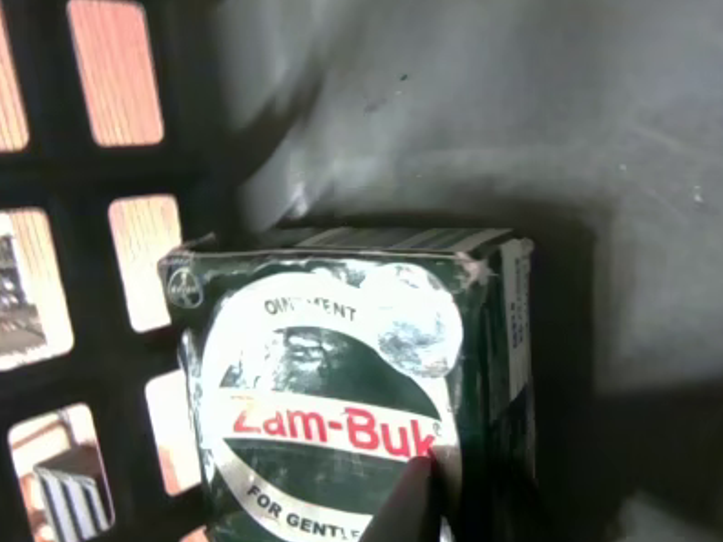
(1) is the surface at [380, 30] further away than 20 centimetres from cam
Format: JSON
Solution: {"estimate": false}
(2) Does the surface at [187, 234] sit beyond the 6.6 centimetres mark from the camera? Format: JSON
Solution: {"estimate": true}
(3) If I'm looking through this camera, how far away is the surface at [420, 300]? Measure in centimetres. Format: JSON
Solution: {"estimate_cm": 8.3}
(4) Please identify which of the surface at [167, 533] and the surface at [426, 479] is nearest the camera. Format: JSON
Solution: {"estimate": "surface at [426, 479]"}
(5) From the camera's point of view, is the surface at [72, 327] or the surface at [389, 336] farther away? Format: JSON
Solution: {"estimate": "surface at [72, 327]"}
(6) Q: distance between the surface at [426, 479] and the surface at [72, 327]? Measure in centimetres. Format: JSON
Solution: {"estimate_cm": 6.8}
